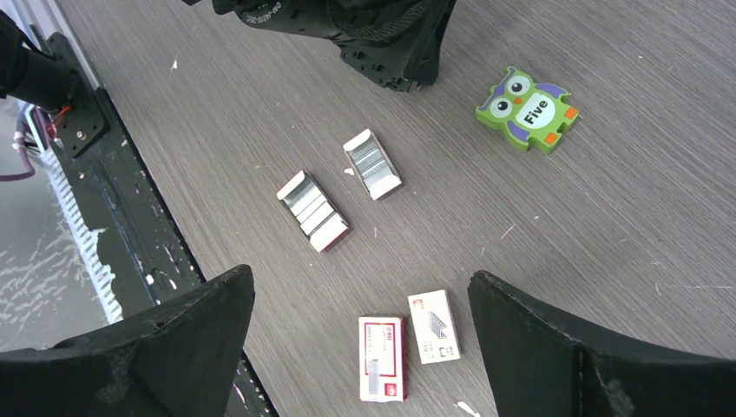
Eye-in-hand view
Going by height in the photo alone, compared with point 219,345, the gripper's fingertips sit higher.
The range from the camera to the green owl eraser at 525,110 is 12.0in.
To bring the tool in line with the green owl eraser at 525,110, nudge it right.
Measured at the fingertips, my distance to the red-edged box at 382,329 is 7.4in.
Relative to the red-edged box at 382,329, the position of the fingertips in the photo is higher.
